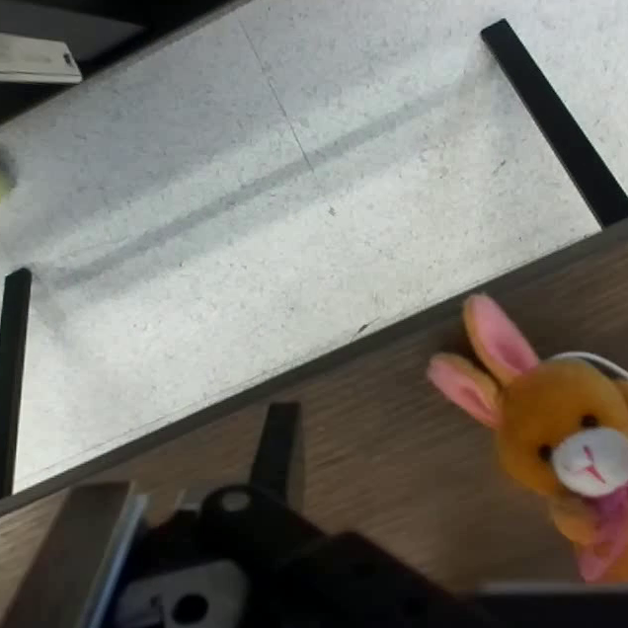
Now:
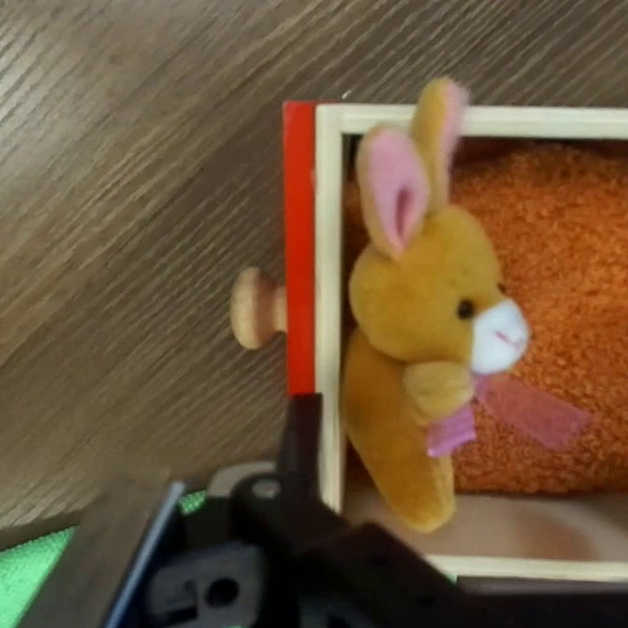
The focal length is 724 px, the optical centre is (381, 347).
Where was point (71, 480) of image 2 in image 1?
out of view
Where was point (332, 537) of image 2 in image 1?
on the gripper
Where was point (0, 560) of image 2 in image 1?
out of view
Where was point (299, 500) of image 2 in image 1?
on the gripper
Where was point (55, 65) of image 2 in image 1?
hidden
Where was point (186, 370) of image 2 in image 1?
out of view
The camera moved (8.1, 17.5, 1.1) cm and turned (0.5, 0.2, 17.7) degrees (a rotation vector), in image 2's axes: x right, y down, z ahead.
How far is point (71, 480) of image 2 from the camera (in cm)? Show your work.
Same point in image 1: out of view, so can't triangulate
Depth ≈ 26.7 cm
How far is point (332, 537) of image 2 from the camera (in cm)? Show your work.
Same point in image 1: it moves with the camera, so can't triangulate
Depth ≈ 9.8 cm
